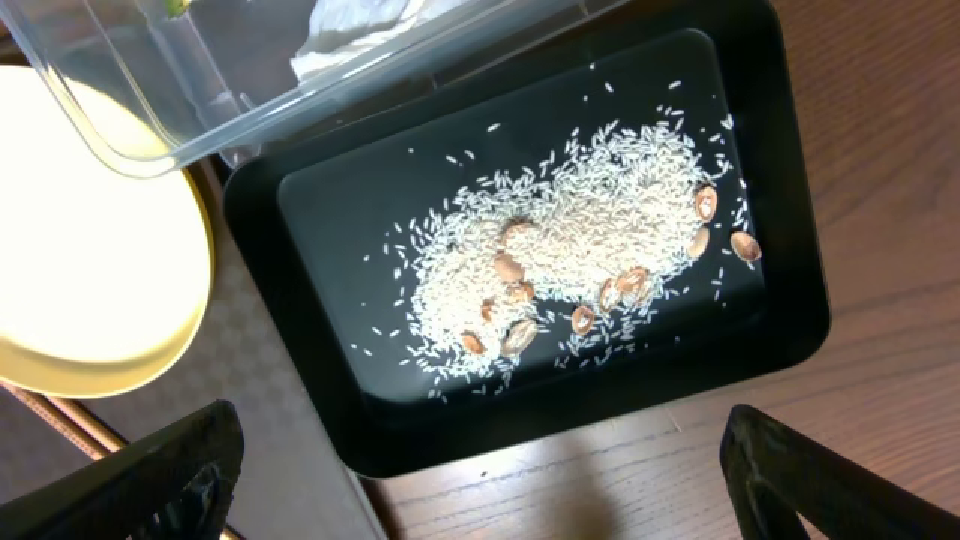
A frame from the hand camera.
Centering the tool tip on the shallow black tray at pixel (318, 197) calls for a sideways translation of 3.5 inches left.
The approach depth from the fingertips to the shallow black tray is about 7.6 inches.
